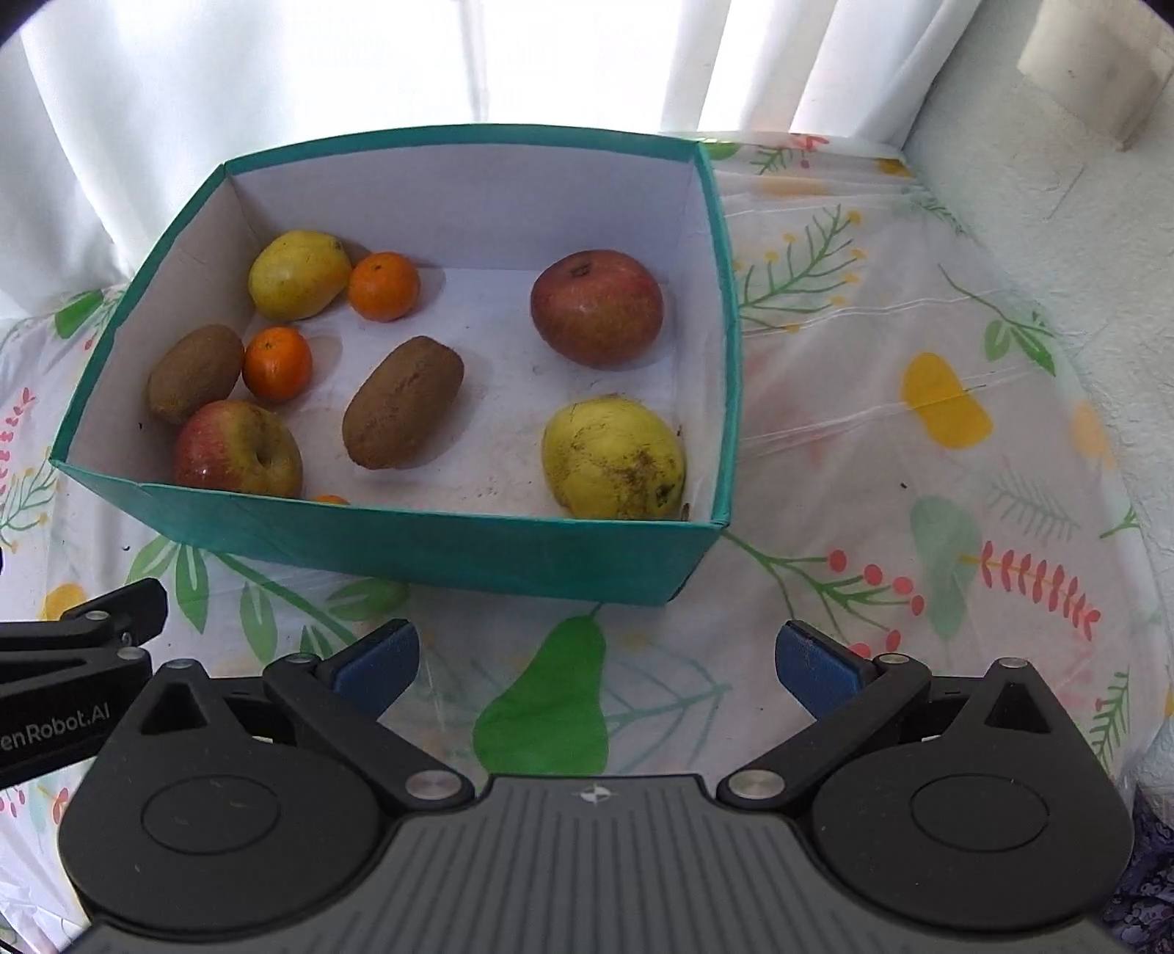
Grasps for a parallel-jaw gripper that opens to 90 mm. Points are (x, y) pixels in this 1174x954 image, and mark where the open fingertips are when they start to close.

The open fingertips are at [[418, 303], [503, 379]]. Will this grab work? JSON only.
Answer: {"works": false, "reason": "misses"}

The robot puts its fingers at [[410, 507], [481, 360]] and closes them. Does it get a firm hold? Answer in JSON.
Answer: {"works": false, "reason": "slips"}

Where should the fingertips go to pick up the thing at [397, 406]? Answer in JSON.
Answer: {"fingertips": [[338, 407], [478, 443]]}

